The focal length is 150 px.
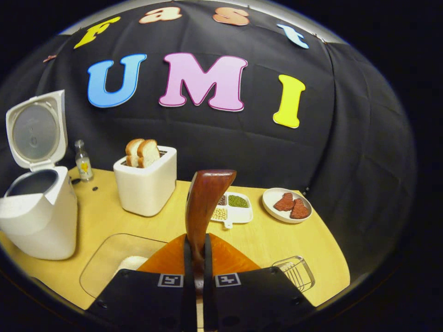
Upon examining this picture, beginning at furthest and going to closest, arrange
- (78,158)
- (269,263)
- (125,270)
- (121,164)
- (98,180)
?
(98,180), (78,158), (121,164), (269,263), (125,270)

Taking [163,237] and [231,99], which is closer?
[163,237]

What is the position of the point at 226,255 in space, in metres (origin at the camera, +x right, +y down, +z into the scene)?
(0.007, 0.077, 0.095)

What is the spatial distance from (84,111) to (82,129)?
11.2 centimetres

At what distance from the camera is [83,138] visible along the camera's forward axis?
489mm

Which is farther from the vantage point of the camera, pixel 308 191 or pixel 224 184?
pixel 308 191

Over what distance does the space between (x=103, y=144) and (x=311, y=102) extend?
1102mm

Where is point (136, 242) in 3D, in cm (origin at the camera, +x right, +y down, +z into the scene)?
(-18.6, 20.2, 25.5)

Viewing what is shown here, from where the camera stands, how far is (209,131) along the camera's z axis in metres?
0.611

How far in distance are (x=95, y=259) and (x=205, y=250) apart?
11.75 inches

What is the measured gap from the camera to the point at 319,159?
78.4cm

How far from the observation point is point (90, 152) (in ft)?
1.738

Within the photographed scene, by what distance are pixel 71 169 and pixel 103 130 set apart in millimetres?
324

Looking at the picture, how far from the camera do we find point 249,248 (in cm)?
30.7

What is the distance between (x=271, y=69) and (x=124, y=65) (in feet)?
2.229

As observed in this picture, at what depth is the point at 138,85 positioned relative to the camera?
1.563 feet

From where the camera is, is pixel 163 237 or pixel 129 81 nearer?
pixel 163 237

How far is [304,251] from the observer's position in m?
0.291

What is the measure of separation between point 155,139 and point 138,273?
621 mm

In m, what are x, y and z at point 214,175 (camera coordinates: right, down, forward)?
(-0.005, 0.007, 0.095)

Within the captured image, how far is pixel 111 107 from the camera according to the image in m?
0.482

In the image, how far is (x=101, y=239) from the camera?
225mm

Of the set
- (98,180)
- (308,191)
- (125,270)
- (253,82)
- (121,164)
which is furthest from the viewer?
(308,191)
